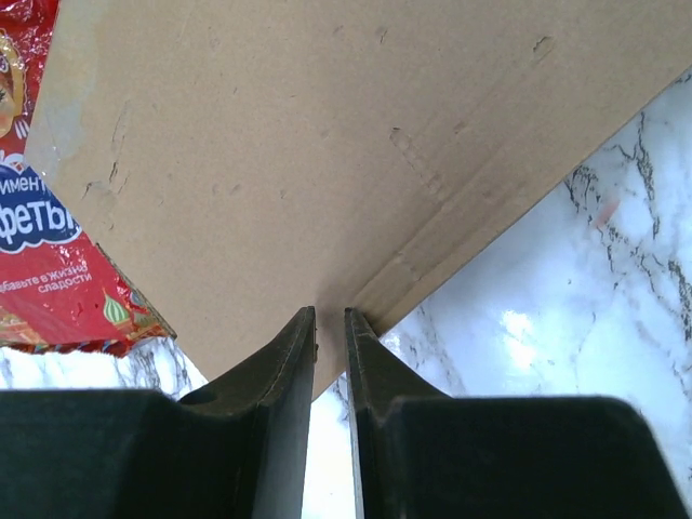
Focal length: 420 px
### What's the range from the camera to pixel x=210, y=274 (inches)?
6.7 inches

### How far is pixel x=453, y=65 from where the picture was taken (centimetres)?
11.1 centimetres

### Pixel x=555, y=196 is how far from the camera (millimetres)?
163 millimetres

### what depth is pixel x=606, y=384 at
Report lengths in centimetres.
17.3 centimetres

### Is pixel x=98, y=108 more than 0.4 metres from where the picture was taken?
no

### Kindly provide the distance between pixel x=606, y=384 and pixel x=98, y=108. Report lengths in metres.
0.238 metres

